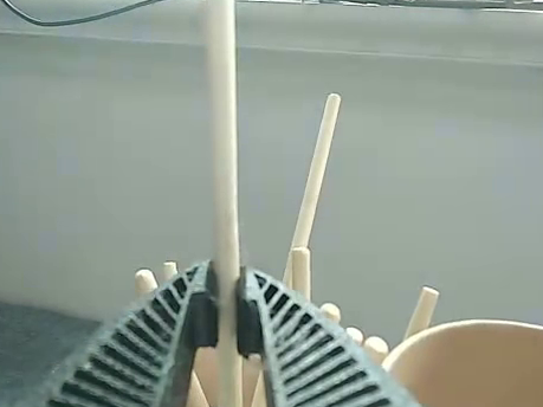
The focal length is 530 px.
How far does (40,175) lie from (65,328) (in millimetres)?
178

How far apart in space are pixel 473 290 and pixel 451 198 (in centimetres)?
9.8

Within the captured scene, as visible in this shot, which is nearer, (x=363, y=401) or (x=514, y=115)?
(x=363, y=401)

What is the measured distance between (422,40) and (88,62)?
33.1 cm

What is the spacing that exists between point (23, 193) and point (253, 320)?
23.01 inches

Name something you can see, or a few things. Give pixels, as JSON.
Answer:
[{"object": "held chopstick", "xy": [219, 70]}]

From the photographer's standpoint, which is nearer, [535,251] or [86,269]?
[535,251]

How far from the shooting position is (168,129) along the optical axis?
1.777 feet

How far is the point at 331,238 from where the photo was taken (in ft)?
1.780

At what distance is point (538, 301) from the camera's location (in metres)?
0.509

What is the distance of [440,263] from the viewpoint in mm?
519

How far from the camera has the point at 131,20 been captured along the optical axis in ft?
1.562

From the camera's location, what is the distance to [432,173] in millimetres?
486

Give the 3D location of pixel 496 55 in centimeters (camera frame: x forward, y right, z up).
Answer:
(39.9, 16.8, 11.1)

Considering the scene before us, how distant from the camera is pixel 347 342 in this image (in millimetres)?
101

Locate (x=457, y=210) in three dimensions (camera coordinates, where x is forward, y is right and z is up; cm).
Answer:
(49.3, 17.0, -0.6)

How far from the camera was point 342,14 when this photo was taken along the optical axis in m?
0.416

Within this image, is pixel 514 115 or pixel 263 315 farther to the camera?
pixel 514 115
